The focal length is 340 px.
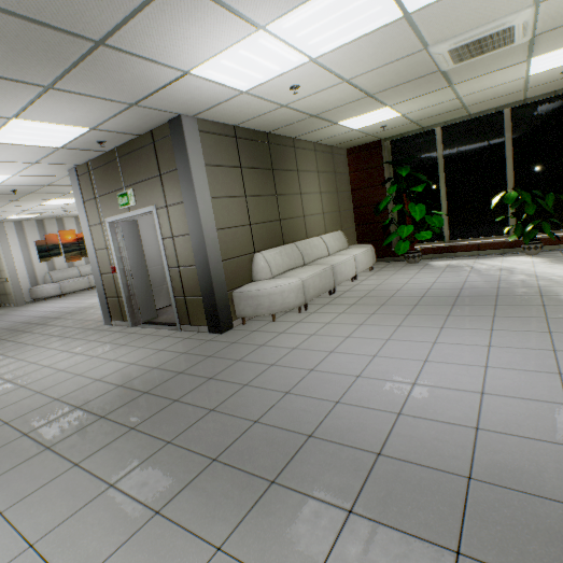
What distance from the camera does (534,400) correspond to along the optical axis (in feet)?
8.69

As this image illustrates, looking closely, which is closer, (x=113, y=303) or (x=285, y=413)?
(x=285, y=413)

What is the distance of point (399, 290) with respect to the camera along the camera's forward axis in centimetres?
650

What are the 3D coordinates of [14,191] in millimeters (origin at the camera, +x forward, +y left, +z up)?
(7579, 6232, 2109)

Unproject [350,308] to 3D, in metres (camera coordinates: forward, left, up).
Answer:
(5.76, -1.11, -0.44)

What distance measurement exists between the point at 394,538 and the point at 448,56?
16.7ft

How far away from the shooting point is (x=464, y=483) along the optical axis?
1.98 metres

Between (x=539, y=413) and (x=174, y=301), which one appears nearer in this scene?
(x=539, y=413)

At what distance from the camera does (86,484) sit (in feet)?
7.57

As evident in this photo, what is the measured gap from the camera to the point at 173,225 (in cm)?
543

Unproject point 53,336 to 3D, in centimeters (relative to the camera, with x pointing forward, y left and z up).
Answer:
(689, 480, -115)

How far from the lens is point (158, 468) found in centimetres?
239

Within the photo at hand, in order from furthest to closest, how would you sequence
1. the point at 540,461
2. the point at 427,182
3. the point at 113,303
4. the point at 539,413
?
the point at 427,182 > the point at 113,303 > the point at 539,413 > the point at 540,461

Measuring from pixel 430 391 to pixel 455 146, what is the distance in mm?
7754

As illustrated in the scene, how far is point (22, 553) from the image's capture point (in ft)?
5.95

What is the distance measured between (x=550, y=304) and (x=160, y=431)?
4.87 metres

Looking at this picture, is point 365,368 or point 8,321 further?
point 8,321

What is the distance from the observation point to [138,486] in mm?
2238

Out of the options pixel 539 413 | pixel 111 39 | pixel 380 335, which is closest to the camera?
pixel 539 413

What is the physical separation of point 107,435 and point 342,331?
3038 mm

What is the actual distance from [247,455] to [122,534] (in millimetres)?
865

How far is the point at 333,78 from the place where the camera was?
4.56 meters

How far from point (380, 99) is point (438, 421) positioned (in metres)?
5.25
